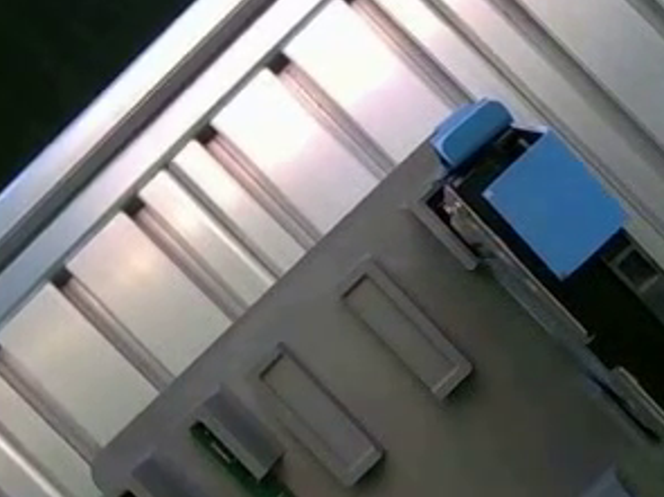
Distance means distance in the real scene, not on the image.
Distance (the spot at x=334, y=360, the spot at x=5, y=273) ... 13.4 cm
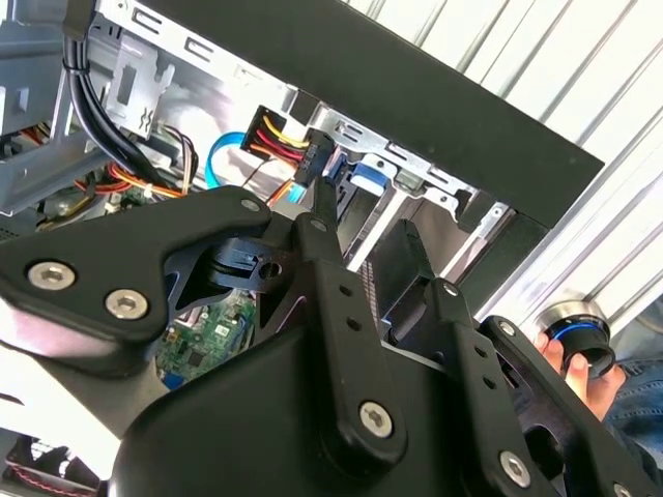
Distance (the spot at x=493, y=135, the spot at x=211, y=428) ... 15.7 cm
